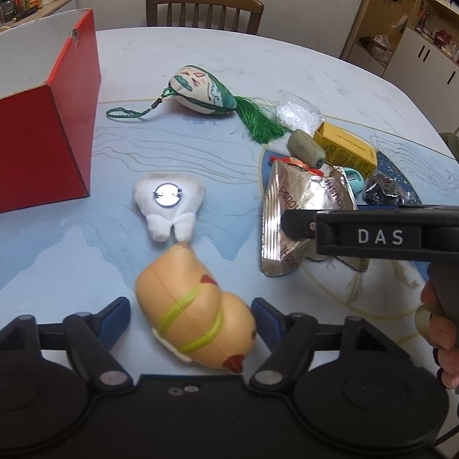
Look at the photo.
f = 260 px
To grab the tan toy @ <204, 324> from the side while staying clear of the small packet @ <292, 188>, approach from its left or right side, camera's view?
[1] left
[2] right

1

Which way in the image would the tan toy @ <204, 324> need to slide to cover the small packet @ <292, 188>, left or right?
[1] right
[2] left

1

Which of the tan toy @ <204, 324> or the small packet @ <292, 188> leaves more empty space between itself and the bottom of the image?
[1] the small packet
[2] the tan toy

1

Rejecting the object shown lower in the frame, which of the tan toy @ <204, 324> or the small packet @ <292, 188> would be chosen?
[1] the tan toy
[2] the small packet

2

